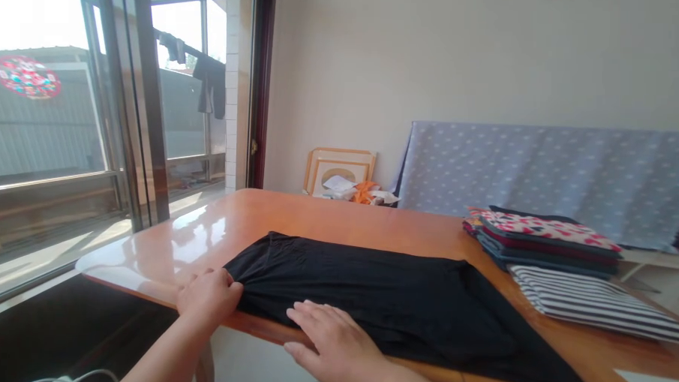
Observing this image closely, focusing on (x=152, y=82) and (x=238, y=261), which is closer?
(x=238, y=261)

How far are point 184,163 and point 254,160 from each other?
821 mm

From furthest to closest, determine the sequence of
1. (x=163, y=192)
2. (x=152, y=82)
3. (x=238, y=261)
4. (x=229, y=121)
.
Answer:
(x=229, y=121) → (x=163, y=192) → (x=152, y=82) → (x=238, y=261)

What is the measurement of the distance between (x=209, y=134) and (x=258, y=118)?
2202 millimetres

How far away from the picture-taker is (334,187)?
1.792 m

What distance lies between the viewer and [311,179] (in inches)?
72.87

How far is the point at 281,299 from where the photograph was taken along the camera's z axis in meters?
0.437

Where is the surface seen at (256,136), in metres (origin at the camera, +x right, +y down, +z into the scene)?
(-0.565, -0.492, 1.533)

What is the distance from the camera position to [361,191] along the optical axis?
1.676 metres

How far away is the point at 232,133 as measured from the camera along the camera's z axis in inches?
60.99

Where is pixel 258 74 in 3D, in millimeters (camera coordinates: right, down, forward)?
(-500, -971, 1378)

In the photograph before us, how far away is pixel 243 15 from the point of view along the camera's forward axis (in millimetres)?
1239

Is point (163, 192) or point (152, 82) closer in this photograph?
point (152, 82)

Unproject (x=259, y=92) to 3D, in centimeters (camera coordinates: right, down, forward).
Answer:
(-51.5, -84.6, 142.9)

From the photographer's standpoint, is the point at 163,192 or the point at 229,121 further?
the point at 229,121

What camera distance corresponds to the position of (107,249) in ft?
1.789

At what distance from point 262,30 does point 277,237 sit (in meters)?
1.560

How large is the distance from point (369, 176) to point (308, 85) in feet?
3.145

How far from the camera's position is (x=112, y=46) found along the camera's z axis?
22.70 inches

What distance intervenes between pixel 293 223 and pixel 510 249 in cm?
55.9

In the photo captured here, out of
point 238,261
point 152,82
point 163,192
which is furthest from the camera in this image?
point 163,192

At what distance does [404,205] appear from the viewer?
5.466 feet

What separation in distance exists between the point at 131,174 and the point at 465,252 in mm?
1178
